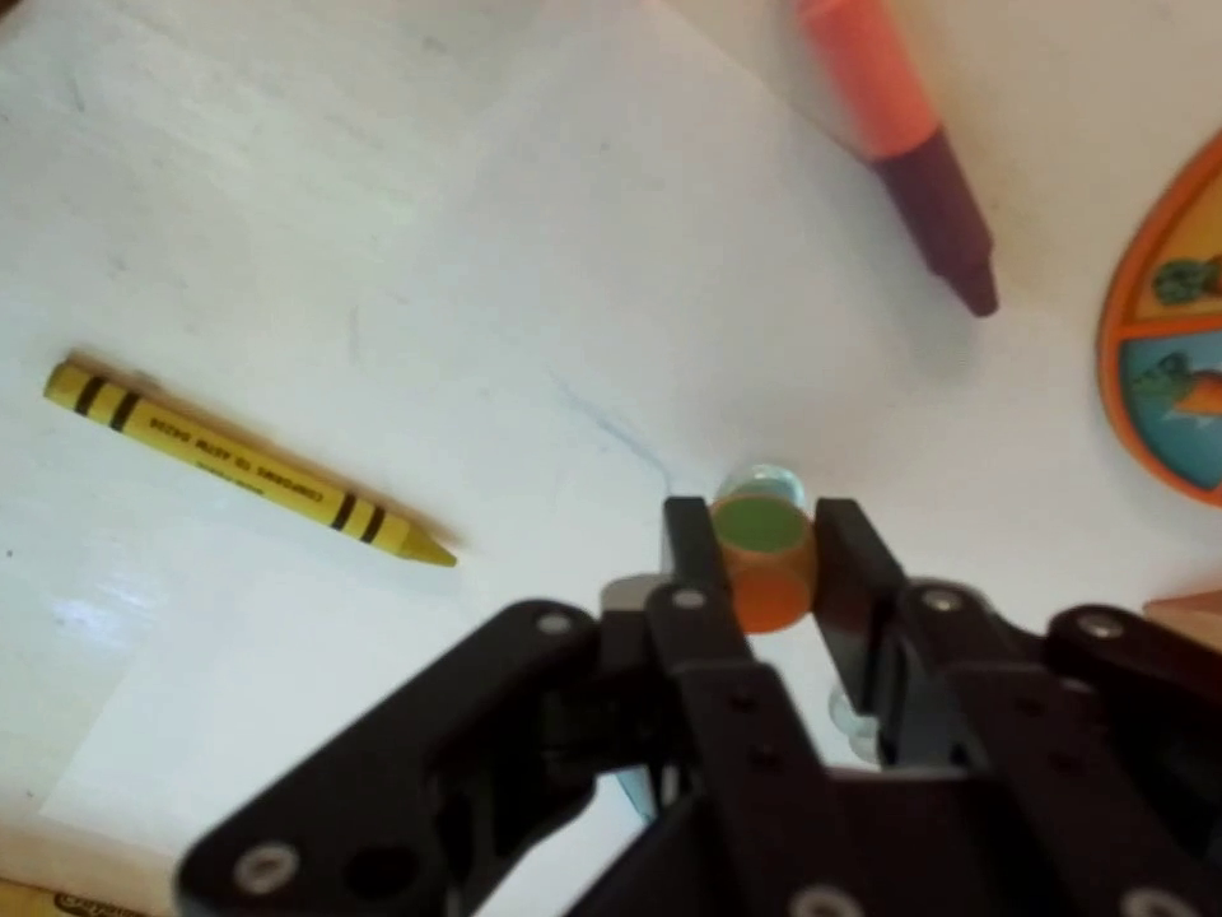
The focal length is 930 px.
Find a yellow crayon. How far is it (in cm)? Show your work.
Position in the image: (85, 392)
Opposite edges: (51, 375), (455, 561)
Apparent size = √((455 − 51)² + (561 − 375)²) = 445 px
Physical size ≈ 8.5 cm
Depth = focal length × physical size ÷ apparent size = 930 × 8.5 ÷ 445 = 17.8 cm
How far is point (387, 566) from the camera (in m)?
0.209
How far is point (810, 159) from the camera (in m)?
0.150
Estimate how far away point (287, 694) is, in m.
0.239
